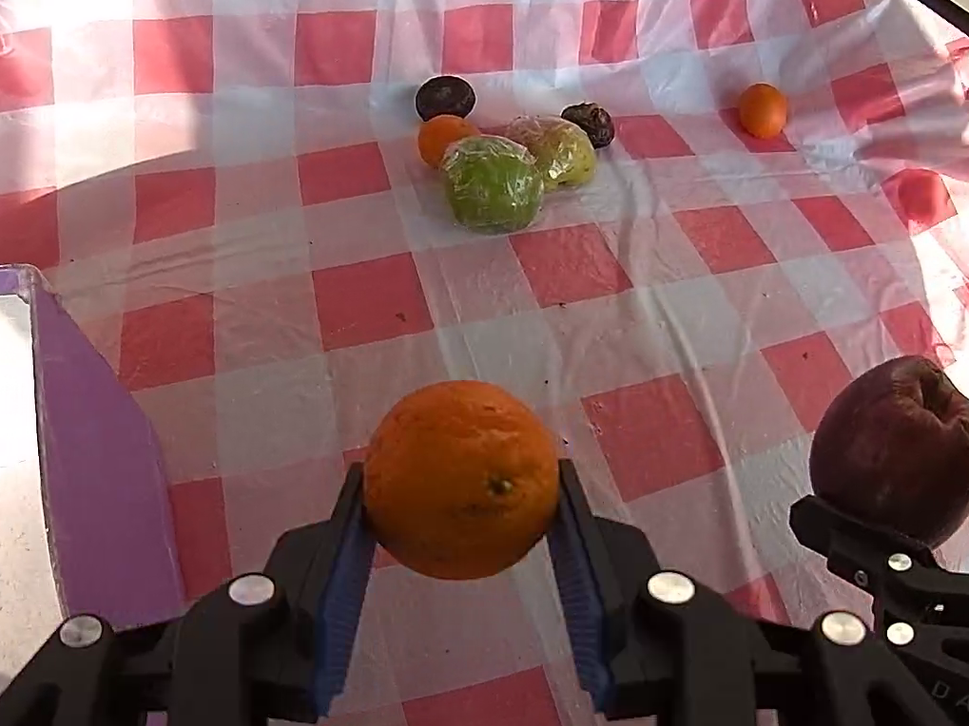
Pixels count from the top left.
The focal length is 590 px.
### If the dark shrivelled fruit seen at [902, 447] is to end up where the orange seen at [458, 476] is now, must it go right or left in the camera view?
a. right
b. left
b.

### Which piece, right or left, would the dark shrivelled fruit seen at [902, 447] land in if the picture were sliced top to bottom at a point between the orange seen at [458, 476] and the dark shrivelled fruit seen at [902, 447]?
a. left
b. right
b.

